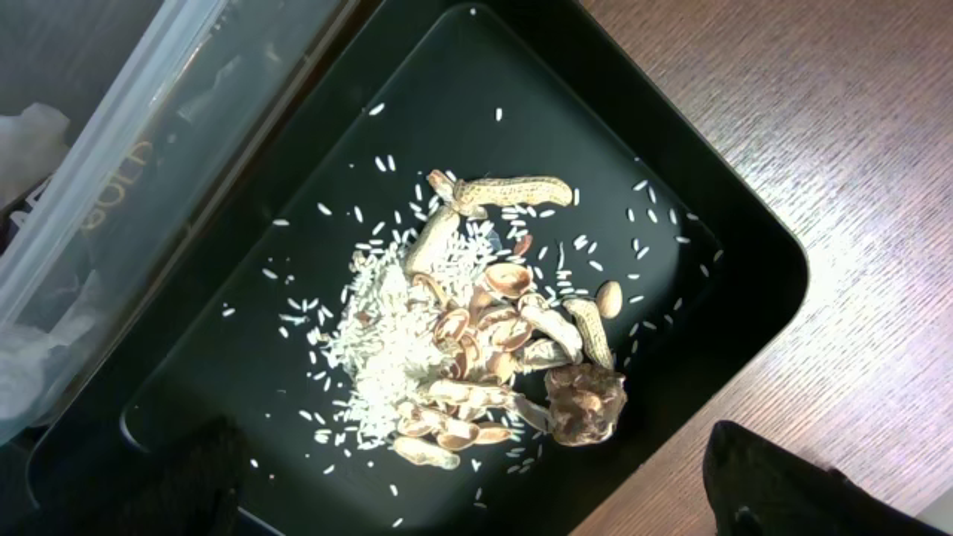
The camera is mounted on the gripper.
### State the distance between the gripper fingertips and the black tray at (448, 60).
15.6 cm

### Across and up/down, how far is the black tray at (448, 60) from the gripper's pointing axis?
1.0 cm to the left, then 6.6 cm up

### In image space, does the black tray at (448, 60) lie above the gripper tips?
yes

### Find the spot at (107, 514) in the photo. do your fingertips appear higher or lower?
higher

